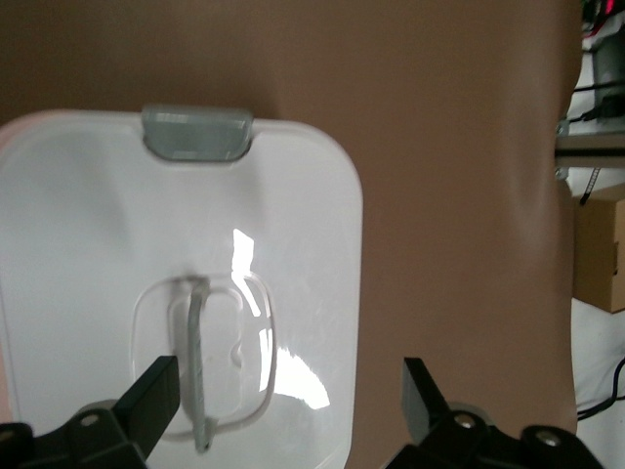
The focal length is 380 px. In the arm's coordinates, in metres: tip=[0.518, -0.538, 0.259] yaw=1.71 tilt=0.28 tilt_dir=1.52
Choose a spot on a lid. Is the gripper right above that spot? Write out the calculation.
Lid: pixel (98, 214)
Spot straight below the gripper: (241, 266)
Error right in the picture ≈ -0.099 m
Error up in the picture ≈ 0.068 m
Picture right, in the arm's axes = (cos(yaw), sin(yaw)) = (cos(1.71), sin(1.71)) = (-0.139, 0.990)
Picture up, in the arm's axes = (-sin(yaw), cos(yaw)) = (-0.990, -0.139)
Move = error right * picture right + error up * picture up = -0.099 * (-0.139, 0.990) + 0.068 * (-0.990, -0.139) = (-0.054, -0.107) m
Target = tip + move = (0.518, -0.538) + (-0.054, -0.107) = (0.464, -0.645) m
Length of the move = sqrt((-0.054)^2 + (-0.107)^2) = 0.120 m
Lined up (within 0.02 m)? 0.120 >= 0.02, so no
